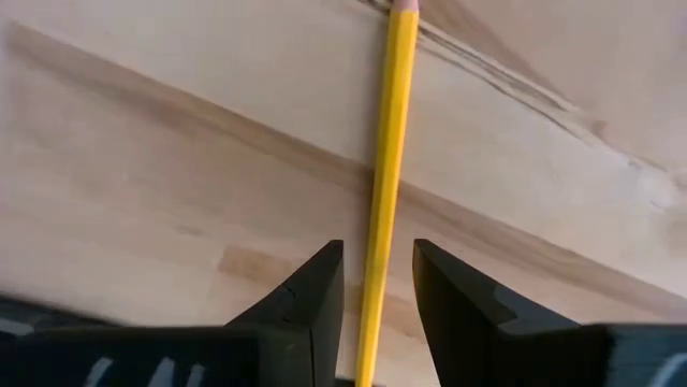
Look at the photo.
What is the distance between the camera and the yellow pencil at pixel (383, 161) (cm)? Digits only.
10.9
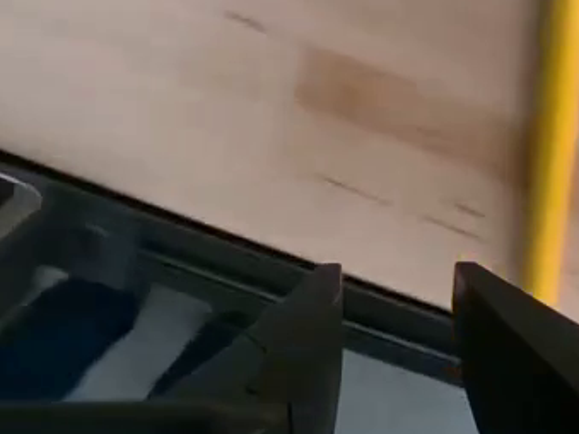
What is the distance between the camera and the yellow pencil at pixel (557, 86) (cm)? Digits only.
10.7
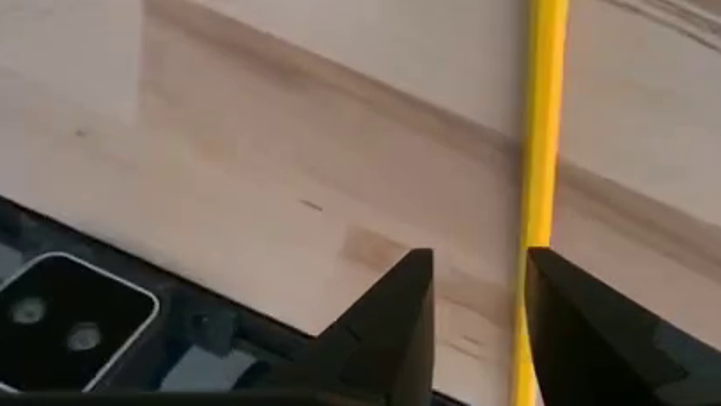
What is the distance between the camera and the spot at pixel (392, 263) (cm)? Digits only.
16.9
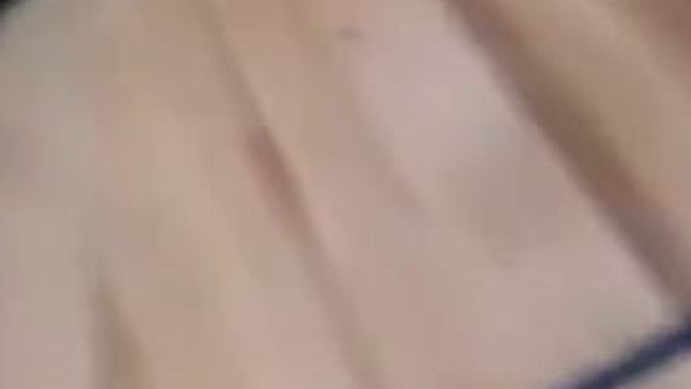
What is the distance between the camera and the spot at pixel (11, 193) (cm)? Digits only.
45.9
